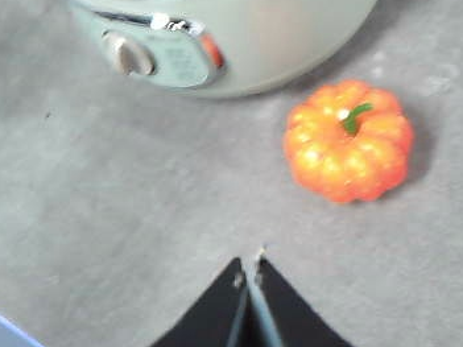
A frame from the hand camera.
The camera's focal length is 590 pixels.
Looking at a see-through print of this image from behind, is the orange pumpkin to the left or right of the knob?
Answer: Left.
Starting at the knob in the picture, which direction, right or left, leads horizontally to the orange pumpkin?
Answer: Right.
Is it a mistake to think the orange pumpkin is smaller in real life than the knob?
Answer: Yes.
